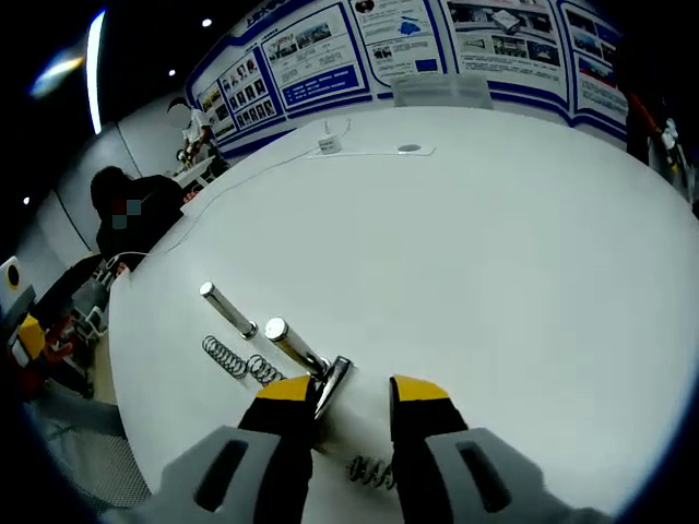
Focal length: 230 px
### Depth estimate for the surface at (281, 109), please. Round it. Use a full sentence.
The distance between the lens and the surface at (281, 109) is 228 centimeters.

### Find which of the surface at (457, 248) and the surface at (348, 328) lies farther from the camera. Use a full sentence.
Of the surface at (457, 248) and the surface at (348, 328), the one sitting further away is the surface at (457, 248).

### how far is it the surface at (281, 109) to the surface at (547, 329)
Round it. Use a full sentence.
The direct distance between the surface at (281, 109) and the surface at (547, 329) works out to 317 centimeters.

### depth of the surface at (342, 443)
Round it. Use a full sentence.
The surface at (342, 443) is at a depth of 10 centimeters.

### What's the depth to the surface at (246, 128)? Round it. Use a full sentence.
The distance from the camera to the surface at (246, 128) comes out to 278 centimeters.

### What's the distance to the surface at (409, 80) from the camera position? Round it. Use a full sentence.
Along the camera's viewing axis, the surface at (409, 80) is 71 centimeters out.

